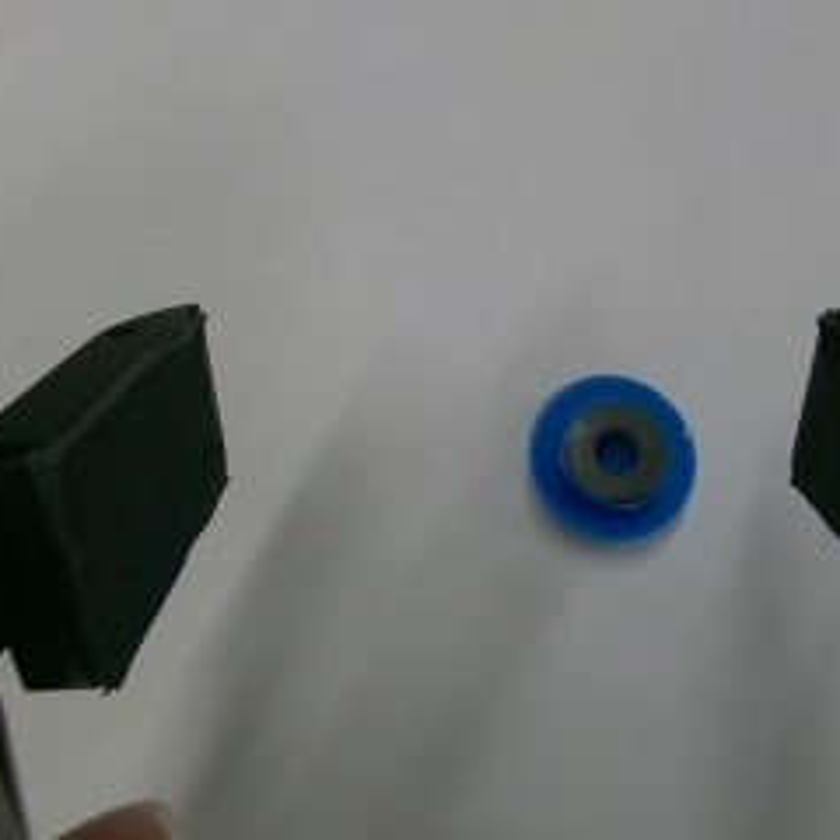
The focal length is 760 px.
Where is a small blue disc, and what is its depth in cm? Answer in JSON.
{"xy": [610, 453], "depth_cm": 13.2}
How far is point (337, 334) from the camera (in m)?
0.141
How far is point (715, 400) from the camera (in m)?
0.143
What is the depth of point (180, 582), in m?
0.125
